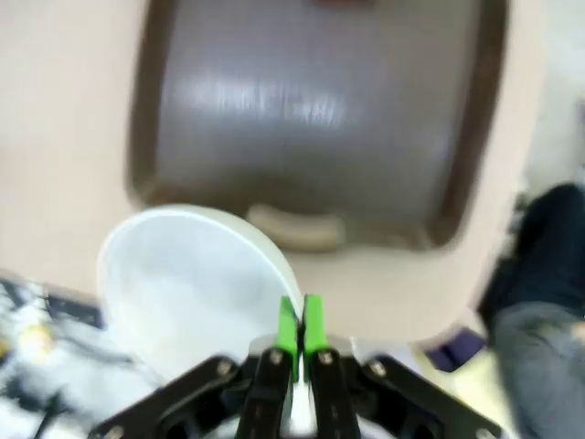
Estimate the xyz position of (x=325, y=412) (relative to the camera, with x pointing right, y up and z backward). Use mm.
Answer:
(8, -50, -79)

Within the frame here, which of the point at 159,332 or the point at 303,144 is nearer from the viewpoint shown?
the point at 159,332

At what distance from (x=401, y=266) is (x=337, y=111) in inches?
6.38

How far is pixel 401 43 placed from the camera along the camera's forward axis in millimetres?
237

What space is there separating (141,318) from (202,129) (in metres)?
0.16

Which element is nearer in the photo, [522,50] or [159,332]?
[159,332]

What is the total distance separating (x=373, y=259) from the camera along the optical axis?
12.27 inches

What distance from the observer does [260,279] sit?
0.17 m

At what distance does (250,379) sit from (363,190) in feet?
0.71

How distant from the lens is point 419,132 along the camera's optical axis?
266 mm

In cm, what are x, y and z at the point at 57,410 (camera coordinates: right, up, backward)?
(-43.8, -33.5, -42.3)

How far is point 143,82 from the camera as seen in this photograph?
221 mm

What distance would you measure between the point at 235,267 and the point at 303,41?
18.4cm

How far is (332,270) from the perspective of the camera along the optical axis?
314mm

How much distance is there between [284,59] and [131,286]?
199mm

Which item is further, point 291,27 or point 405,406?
point 291,27

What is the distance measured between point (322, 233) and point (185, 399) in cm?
21.2

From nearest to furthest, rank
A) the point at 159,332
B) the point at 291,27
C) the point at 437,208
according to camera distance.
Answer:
1. the point at 159,332
2. the point at 291,27
3. the point at 437,208

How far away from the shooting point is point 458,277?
1.068 feet

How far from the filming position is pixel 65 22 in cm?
21.1

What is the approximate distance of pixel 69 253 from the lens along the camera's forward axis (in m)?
0.30

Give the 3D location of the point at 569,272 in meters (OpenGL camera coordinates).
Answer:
(0.773, -0.129, -0.706)

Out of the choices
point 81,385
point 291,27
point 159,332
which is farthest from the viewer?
point 81,385
